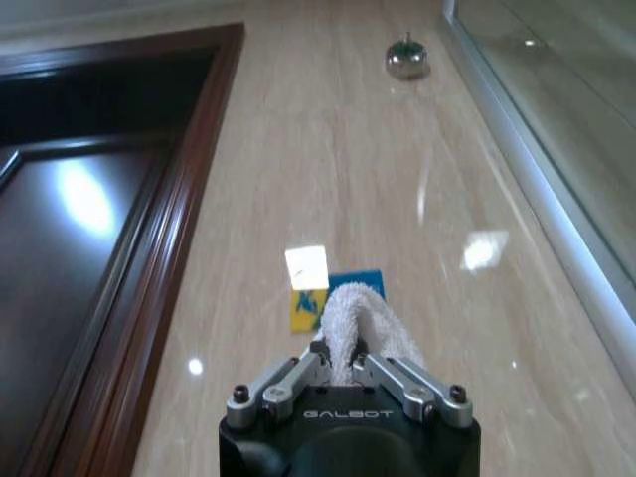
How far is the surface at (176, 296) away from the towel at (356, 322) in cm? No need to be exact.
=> 31 centimeters
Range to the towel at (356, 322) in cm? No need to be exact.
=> 22 centimeters
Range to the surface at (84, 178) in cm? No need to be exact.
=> 81 centimeters
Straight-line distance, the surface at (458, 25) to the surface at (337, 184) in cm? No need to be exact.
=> 46 centimeters
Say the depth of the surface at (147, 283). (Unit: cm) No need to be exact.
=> 43 centimeters
